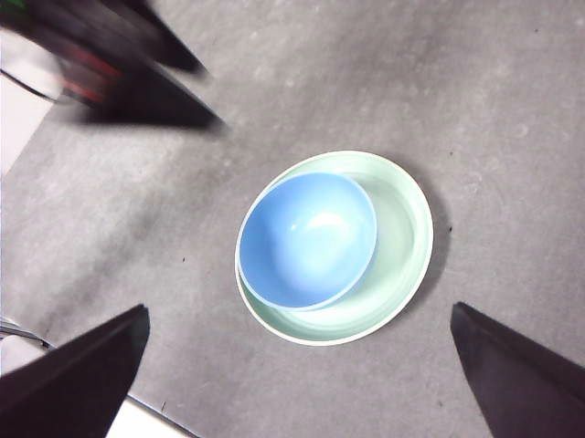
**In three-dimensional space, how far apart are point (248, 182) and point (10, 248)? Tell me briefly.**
About 41.6 cm.

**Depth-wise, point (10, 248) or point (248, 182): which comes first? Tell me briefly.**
Closer: point (248, 182)

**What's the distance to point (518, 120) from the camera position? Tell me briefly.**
I'd say 39.3 cm.

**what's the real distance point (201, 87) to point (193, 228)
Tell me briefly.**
Somewhere around 24.0 cm.

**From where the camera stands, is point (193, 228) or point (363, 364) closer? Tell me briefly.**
Closer: point (363, 364)

